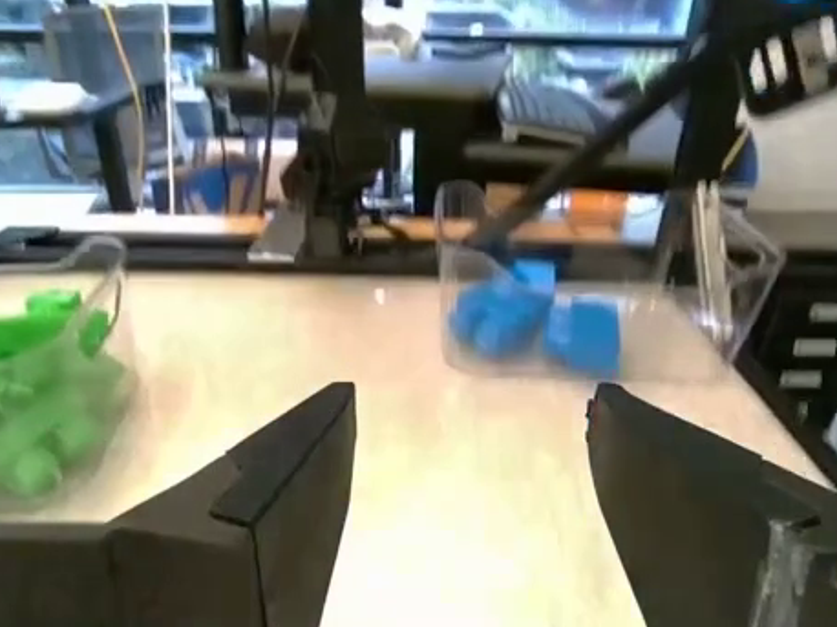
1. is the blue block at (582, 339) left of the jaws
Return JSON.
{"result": false}
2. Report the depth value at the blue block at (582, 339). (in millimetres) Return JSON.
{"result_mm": 462}
